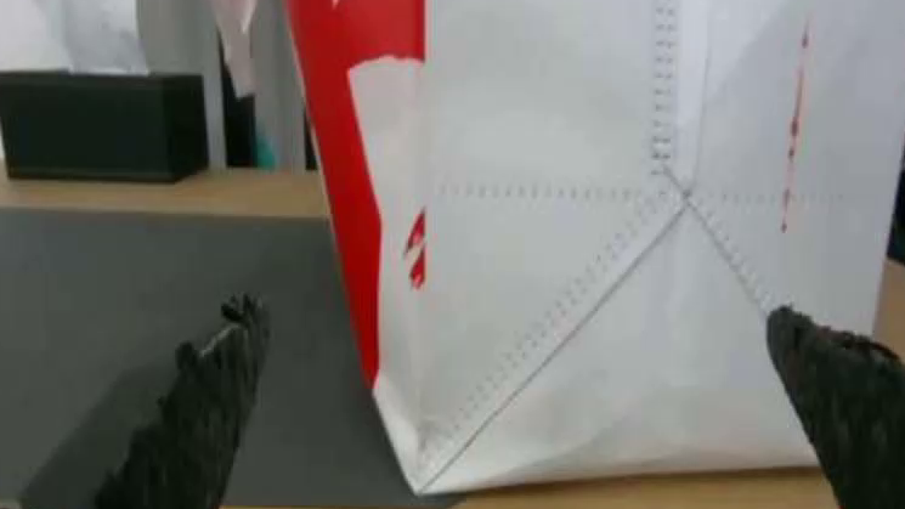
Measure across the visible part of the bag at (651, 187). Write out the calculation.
True span ≈ 22.2 cm
Endpoints: (327, 187), (894, 187)
Span in the image = 894 − 327 = 567 px
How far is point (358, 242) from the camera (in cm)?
23.5
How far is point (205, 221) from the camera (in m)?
0.585
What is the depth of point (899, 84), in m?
0.218
